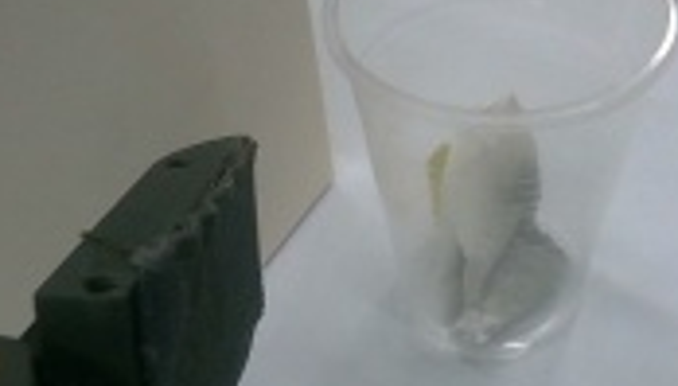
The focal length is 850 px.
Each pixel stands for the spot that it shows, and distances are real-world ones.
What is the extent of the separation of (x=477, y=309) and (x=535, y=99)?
55mm

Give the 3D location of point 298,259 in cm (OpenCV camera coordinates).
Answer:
(-1.1, 1.8, 24.5)

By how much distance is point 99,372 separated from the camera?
0.238ft

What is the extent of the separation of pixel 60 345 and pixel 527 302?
0.142 meters

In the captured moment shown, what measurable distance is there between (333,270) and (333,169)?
3.7cm

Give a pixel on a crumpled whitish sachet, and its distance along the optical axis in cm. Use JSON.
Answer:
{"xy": [496, 224], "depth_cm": 17.1}

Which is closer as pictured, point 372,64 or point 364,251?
point 372,64

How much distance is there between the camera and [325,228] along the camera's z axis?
9.91 inches

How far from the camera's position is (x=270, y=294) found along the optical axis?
0.782 feet

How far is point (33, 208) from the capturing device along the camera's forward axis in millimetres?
161

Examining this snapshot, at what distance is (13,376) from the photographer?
6.8 centimetres

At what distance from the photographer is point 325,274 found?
0.790 ft

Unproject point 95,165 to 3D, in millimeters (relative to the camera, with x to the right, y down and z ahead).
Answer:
(-47, -6, 171)

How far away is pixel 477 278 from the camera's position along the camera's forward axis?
190mm

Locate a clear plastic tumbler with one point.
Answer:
(500, 134)

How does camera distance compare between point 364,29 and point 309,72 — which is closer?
point 364,29

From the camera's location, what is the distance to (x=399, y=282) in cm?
23.6

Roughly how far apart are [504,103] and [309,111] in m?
0.055

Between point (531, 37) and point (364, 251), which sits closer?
point (531, 37)
